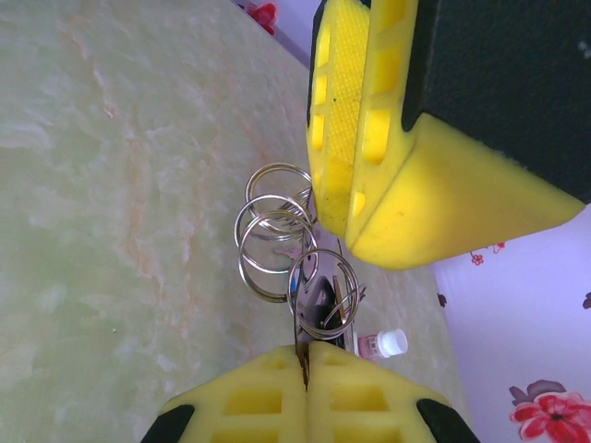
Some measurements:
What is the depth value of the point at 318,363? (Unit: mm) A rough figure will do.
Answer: 79
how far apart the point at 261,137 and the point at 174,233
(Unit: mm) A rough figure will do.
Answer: 188
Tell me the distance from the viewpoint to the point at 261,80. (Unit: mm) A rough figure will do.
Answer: 475
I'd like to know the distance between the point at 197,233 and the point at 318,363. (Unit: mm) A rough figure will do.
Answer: 235
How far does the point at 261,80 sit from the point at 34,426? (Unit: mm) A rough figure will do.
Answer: 424
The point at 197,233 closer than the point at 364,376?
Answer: no
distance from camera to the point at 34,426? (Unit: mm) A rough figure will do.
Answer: 174
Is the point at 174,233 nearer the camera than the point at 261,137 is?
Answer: yes
